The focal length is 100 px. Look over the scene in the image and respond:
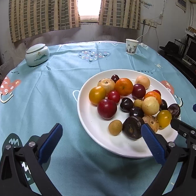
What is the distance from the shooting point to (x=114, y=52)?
478 mm

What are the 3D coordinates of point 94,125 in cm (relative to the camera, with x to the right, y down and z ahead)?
(-0.6, 5.5, 18.7)

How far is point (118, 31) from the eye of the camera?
0.93m

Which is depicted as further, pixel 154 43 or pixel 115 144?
pixel 154 43

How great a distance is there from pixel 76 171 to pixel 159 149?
14.3 cm

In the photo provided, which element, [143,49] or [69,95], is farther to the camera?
[143,49]

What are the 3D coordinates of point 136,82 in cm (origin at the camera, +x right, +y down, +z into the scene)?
(11.3, -4.5, 27.0)

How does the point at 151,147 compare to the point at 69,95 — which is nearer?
the point at 151,147

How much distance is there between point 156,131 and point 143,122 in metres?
0.04

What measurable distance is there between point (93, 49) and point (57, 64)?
23.2cm

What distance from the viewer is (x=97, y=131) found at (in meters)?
0.18

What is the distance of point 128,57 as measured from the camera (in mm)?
445

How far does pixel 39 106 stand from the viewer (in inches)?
8.98

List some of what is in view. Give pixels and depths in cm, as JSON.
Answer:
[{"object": "paper cup", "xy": [131, 46], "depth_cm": 44.4}, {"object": "lidded ceramic jar", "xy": [37, 54], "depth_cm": 35.5}]

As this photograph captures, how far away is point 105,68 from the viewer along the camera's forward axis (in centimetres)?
35.7

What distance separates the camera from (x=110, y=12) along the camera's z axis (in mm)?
680

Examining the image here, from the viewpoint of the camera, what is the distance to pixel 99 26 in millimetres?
873

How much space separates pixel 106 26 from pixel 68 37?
446mm
